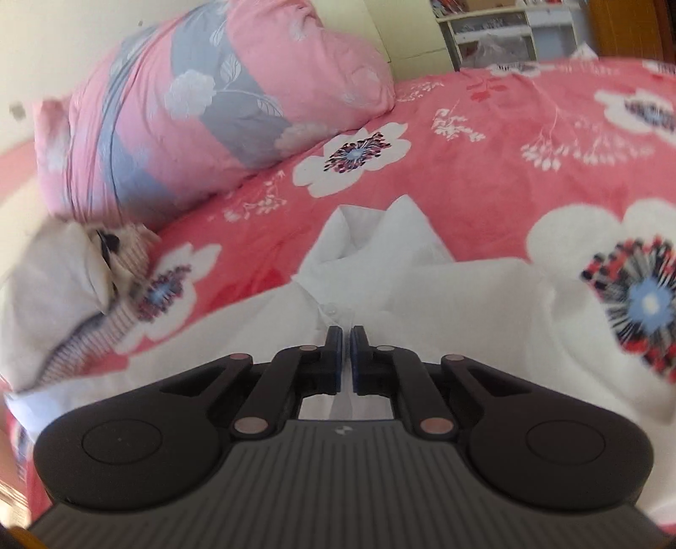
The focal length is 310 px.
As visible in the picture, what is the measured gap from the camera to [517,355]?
6.11 inches

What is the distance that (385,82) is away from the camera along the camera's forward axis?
660mm

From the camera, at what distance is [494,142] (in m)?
0.380

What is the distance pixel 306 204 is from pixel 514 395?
43.1 centimetres

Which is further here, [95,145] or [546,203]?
[95,145]

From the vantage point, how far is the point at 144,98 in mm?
500

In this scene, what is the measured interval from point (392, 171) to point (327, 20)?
1628 millimetres

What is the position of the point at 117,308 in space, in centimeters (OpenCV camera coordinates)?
(-36.9, 7.9, 41.5)

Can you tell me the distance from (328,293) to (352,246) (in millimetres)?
58

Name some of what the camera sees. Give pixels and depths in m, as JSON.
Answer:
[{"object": "top button", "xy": [332, 310], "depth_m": 0.259}, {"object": "bed", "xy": [527, 126], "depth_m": 0.377}]

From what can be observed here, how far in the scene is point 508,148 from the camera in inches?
13.99

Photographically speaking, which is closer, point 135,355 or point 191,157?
point 135,355

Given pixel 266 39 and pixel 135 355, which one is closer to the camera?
pixel 135 355

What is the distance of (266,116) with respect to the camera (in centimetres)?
55.5

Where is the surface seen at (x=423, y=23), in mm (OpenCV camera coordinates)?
(438, -1305, 1333)

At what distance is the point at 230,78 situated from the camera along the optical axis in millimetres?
508

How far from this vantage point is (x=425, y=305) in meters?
0.214

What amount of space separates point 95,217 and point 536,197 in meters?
0.833
